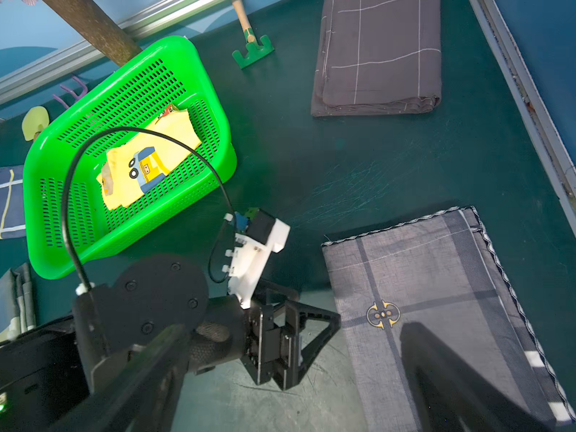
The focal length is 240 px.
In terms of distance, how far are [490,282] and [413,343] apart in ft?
0.939

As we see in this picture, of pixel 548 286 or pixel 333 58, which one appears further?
pixel 333 58

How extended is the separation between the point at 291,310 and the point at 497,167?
12.42 inches

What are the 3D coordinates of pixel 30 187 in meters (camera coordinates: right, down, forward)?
(-0.451, -0.047, 0.422)

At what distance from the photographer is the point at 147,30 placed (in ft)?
1.580

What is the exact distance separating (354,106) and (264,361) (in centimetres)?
33.9

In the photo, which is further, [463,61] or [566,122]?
[463,61]

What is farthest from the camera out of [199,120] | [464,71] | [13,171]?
[13,171]

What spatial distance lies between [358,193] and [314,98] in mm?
167

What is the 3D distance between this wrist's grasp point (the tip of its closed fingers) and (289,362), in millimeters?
156

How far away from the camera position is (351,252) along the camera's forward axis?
345 millimetres

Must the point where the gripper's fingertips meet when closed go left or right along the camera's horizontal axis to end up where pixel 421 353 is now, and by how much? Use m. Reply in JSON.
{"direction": "right", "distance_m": 0.046}

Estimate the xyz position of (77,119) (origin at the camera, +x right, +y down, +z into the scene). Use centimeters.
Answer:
(-38.3, -16.4, 43.4)

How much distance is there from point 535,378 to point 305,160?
1.210 feet

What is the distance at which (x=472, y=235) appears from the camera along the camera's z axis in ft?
1.012

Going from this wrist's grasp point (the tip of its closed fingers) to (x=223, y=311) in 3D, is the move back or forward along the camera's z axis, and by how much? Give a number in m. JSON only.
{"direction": "forward", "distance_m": 0.132}

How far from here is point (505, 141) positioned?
317mm

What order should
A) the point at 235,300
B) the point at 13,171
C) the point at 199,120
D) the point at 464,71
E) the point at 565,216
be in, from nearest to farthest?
the point at 235,300 → the point at 565,216 → the point at 464,71 → the point at 199,120 → the point at 13,171

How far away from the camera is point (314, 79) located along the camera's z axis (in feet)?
1.359

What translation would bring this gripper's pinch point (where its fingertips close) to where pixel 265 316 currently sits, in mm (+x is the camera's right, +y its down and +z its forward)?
(-21, 39, 131)

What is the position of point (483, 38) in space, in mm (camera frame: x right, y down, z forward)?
(288, -244, 348)

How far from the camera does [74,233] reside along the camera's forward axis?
43.8cm

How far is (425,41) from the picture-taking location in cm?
35.2

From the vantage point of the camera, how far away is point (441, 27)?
368 millimetres

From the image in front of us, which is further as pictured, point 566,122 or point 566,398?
point 566,122

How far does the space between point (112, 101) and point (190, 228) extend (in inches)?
10.27

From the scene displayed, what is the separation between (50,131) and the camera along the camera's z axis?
0.433 m
